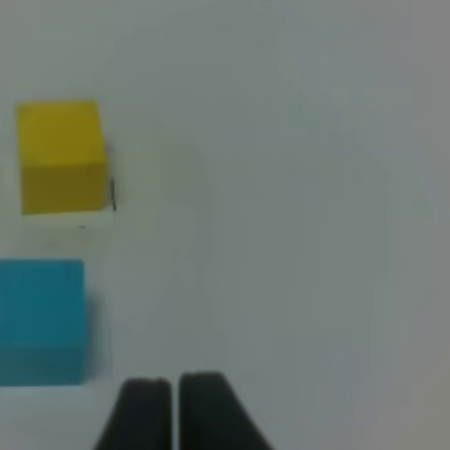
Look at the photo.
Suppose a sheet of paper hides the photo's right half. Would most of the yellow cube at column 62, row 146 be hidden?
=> no
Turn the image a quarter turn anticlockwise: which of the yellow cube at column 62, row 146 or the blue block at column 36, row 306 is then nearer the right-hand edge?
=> the blue block
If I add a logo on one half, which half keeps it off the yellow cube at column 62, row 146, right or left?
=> right
